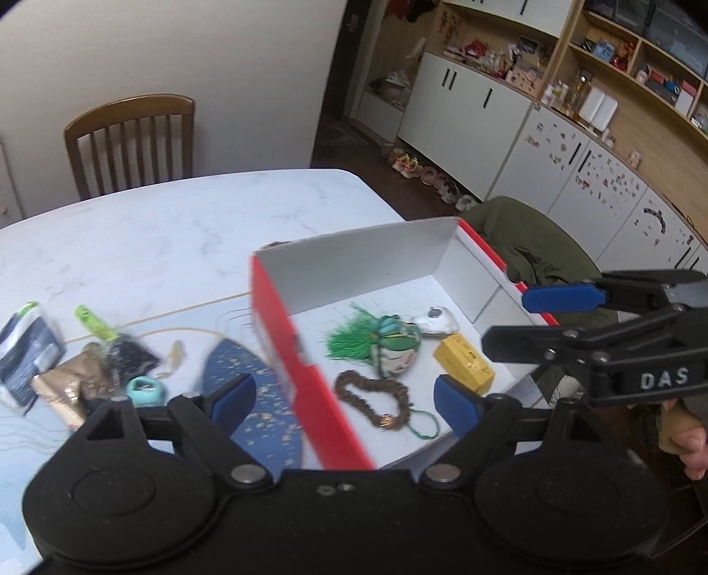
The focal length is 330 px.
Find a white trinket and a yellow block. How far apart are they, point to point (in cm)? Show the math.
White trinket: pixel (436, 321), depth ≈ 39.4 cm
Yellow block: pixel (465, 363), depth ≈ 35.4 cm
Offset in the image plane ≈ 5.2 cm
Depth offset = 39.4 - 35.4 = 4.0 cm
Total distance = sqrt(offset in the image plane^2 + depth offset^2) = sqrt(5.2^2 + 4.0^2) = 6.6 cm
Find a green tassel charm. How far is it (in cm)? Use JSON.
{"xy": [381, 343], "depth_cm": 32.2}
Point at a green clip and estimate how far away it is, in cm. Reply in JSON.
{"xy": [93, 323], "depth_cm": 29.2}
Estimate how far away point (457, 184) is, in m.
2.231
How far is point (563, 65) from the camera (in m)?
1.234
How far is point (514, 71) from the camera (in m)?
1.603
